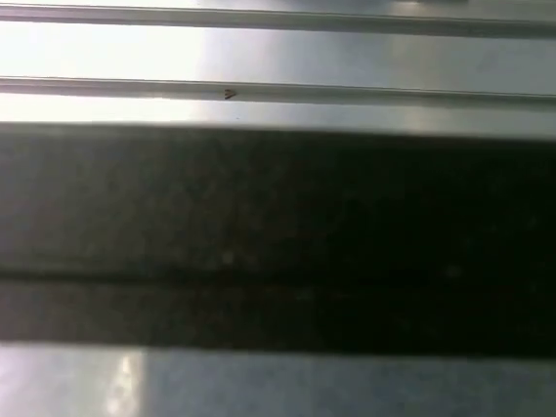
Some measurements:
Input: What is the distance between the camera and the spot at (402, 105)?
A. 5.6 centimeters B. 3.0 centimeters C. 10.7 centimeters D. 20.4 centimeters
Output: D. 20.4 centimeters
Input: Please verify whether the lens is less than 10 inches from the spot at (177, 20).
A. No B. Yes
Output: B. Yes
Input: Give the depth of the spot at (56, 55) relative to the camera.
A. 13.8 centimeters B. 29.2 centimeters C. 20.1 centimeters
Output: C. 20.1 centimeters
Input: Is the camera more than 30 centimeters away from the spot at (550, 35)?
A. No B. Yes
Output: A. No
